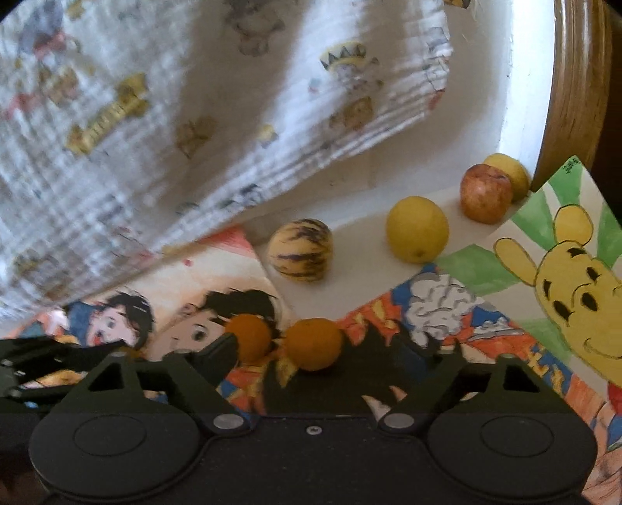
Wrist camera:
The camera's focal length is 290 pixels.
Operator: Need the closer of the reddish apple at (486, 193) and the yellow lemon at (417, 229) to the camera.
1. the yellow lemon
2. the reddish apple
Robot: 1
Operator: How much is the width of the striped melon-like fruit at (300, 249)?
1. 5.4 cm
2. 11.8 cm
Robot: 1
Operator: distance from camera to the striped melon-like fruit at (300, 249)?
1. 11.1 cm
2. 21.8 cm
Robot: 2
